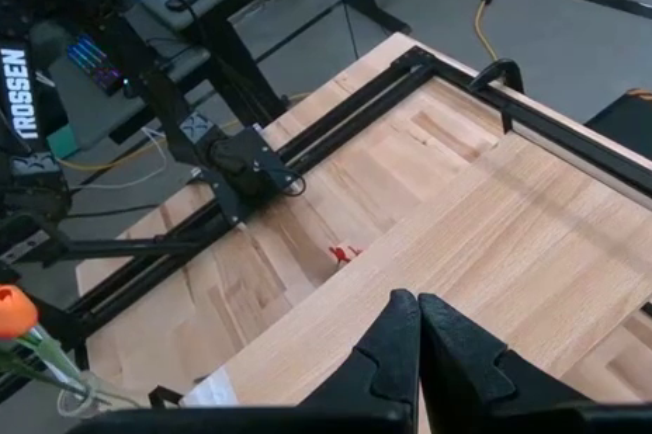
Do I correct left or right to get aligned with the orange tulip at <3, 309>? The answer is left.
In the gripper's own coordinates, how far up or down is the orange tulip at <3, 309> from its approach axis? It's 4.5 inches down.
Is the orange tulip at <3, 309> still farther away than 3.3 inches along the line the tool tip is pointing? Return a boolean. true
